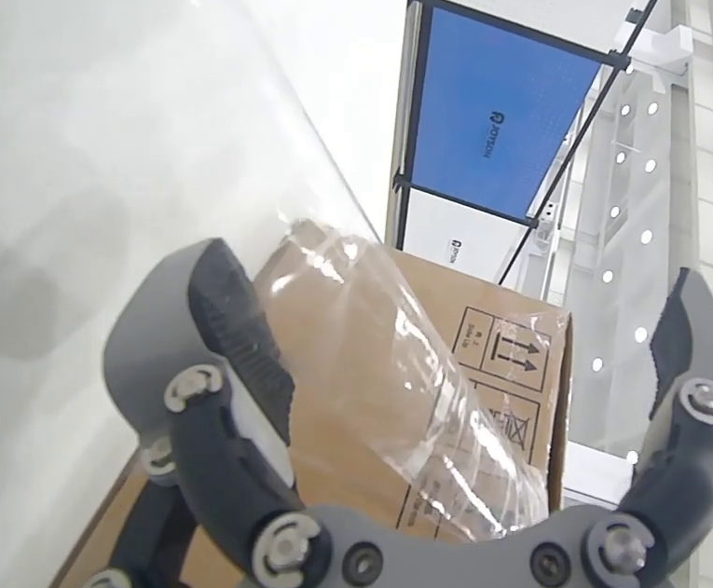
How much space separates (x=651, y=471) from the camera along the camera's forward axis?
0.069m

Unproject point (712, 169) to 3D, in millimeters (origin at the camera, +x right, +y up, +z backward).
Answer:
(4599, 1605, -4843)

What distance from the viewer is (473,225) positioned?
3.412 metres

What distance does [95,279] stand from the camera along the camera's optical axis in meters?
0.142

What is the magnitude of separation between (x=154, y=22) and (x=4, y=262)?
0.226ft

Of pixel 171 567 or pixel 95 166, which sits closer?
pixel 171 567

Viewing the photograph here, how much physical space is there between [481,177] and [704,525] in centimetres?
309.6

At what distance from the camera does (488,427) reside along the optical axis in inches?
7.79

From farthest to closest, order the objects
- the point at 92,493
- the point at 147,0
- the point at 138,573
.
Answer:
the point at 92,493, the point at 147,0, the point at 138,573

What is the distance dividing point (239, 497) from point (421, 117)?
2.880 m

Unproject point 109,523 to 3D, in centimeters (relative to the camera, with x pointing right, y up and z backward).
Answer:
(-8.7, -8.2, -18.3)

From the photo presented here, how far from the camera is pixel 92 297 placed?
0.144 meters

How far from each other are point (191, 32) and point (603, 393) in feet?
23.103

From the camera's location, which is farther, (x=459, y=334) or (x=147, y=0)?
(x=459, y=334)

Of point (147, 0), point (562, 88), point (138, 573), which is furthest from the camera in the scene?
point (562, 88)

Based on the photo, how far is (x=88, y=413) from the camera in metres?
0.161

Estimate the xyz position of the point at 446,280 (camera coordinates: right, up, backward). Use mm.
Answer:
(49, 7, -238)

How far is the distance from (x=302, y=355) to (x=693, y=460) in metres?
0.169

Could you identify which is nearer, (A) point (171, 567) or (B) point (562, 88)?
(A) point (171, 567)

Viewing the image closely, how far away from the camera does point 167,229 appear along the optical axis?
6.35 inches

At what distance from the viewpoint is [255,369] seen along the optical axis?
10.6 centimetres

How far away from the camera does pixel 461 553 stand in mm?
63

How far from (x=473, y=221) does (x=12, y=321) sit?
3.443 m
